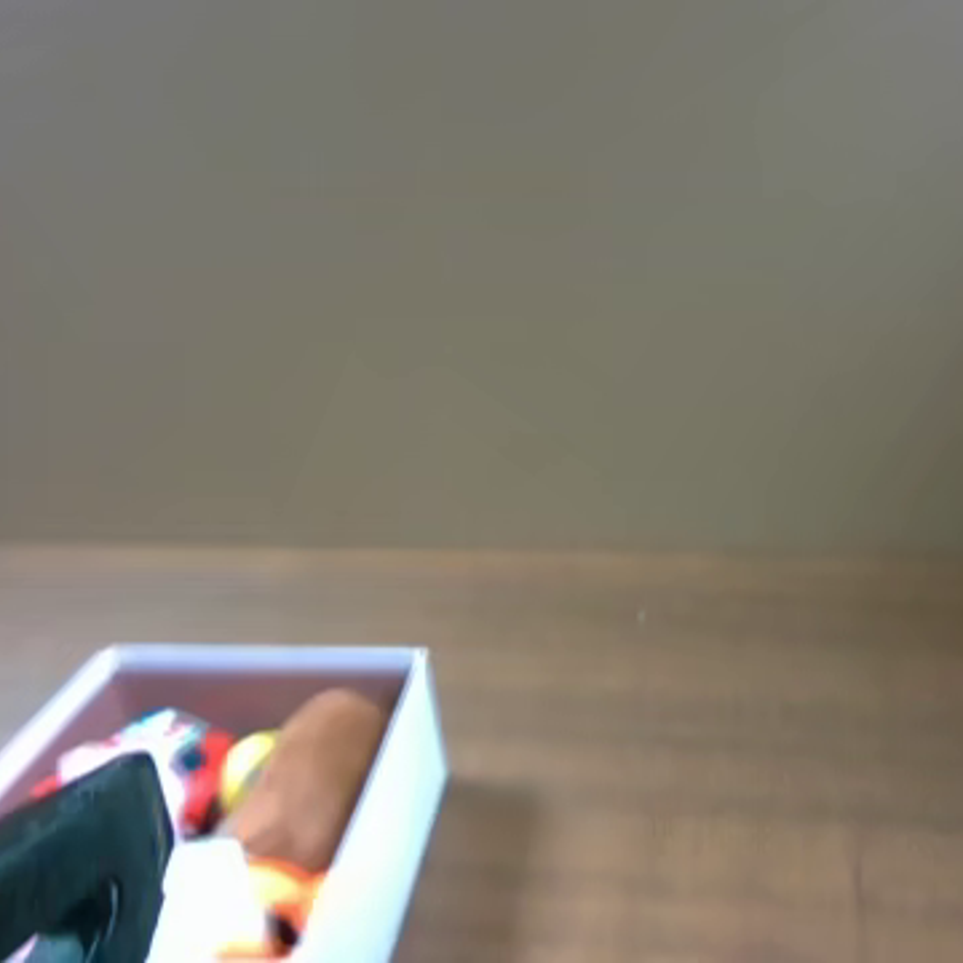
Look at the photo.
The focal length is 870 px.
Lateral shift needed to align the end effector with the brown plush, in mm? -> left by 146
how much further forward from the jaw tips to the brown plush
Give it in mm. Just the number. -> 220
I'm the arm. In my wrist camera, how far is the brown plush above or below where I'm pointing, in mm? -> down by 234
